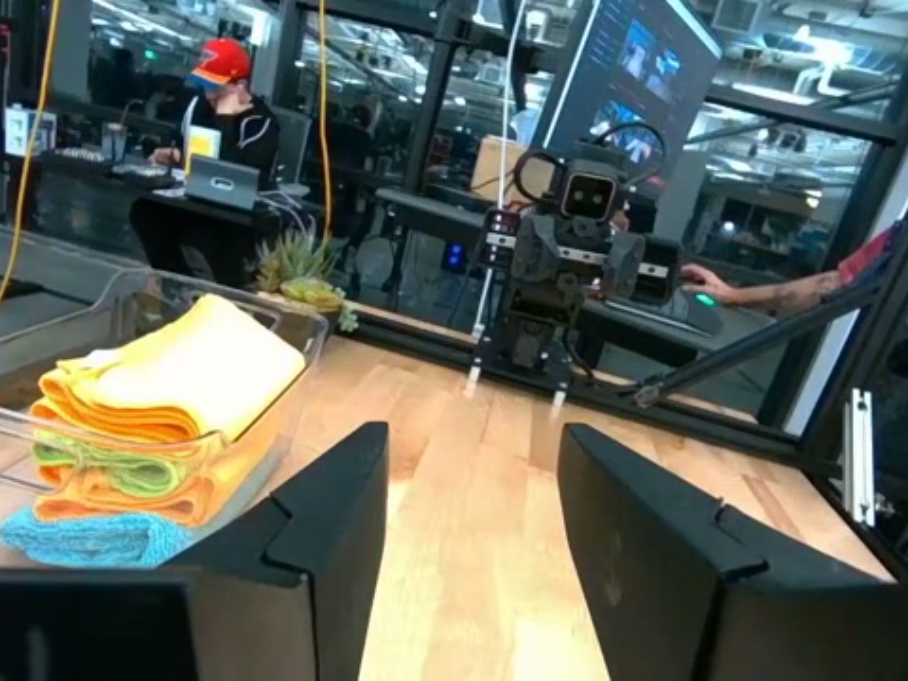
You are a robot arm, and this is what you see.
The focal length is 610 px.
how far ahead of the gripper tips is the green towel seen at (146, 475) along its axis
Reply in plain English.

Counting only the direction the gripper points, the green towel seen at (146, 475) is ahead of the jaw tips by 19 cm.

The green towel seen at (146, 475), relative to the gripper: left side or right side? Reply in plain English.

With respect to the fingers, the green towel seen at (146, 475) is located on the left.

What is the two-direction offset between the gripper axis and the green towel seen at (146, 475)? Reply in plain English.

The sideways and vertical offset from the gripper's axis to the green towel seen at (146, 475) is 16 cm left and 12 cm down.

